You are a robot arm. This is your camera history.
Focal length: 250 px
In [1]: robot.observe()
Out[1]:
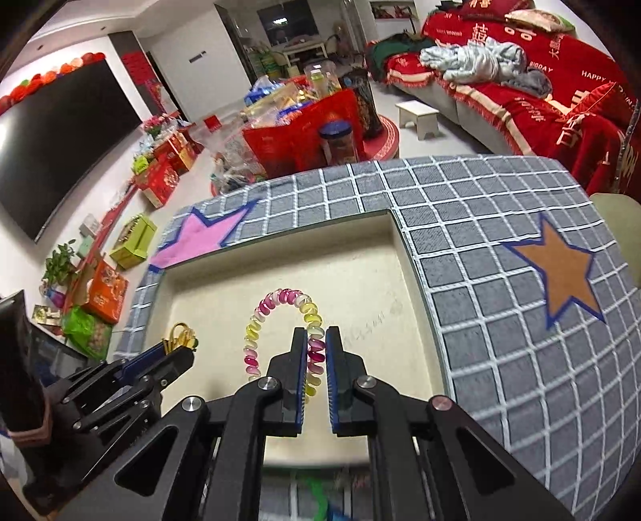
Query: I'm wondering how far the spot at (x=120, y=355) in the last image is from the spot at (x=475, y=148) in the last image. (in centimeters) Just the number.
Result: 175.1
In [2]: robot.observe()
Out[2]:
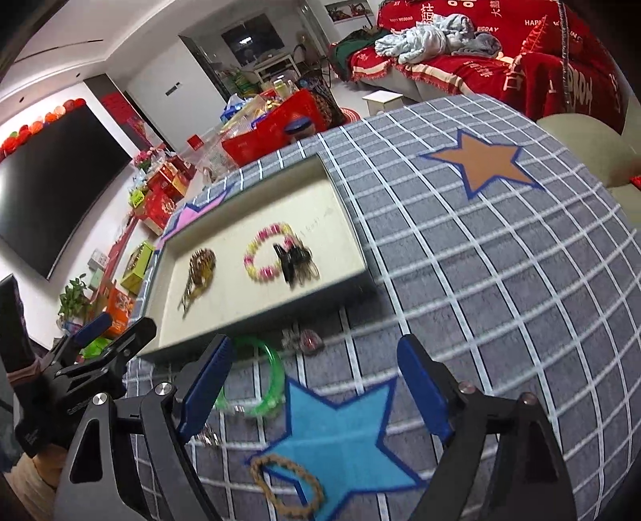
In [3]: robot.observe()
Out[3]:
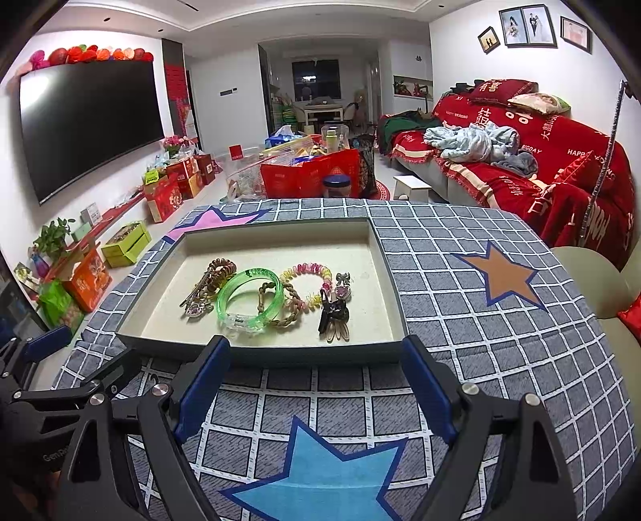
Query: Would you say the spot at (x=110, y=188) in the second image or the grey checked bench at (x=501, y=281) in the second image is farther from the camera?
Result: spot at (x=110, y=188) in the second image
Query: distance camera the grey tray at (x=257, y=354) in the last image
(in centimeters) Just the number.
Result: 18.5
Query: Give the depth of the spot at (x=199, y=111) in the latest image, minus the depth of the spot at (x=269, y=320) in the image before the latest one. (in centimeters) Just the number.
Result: 343.2
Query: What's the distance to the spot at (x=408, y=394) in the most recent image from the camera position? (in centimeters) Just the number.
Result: 17.3
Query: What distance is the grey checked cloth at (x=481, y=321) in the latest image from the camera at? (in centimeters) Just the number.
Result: 21.8
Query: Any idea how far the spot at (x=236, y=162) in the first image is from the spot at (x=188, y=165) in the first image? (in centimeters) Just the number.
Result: 187.7
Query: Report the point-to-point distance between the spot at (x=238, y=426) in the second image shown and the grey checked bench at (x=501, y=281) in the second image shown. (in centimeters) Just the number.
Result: 24.7
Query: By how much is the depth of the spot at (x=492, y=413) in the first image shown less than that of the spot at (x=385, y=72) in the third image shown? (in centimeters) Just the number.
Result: 326.2
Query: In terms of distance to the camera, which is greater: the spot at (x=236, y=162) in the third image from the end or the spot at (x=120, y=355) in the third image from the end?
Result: spot at (x=236, y=162) in the third image from the end
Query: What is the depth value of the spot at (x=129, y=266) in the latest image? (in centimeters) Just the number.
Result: 140.0
